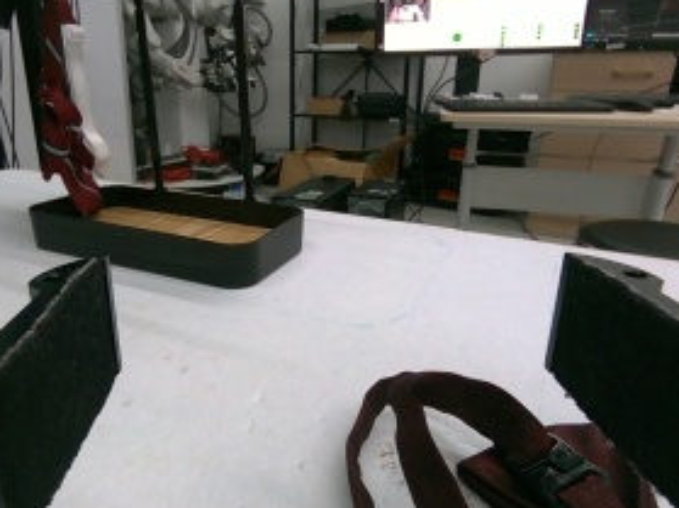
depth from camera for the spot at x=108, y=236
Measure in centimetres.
Approximately 35 cm.

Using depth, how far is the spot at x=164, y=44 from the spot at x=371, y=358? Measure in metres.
Approximately 2.97 m.

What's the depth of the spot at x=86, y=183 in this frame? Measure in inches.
Around 15 in.

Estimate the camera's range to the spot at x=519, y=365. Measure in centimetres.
Estimated at 26 cm.

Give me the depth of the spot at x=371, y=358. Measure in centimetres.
Somewhere near 26 cm.

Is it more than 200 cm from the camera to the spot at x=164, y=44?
Yes

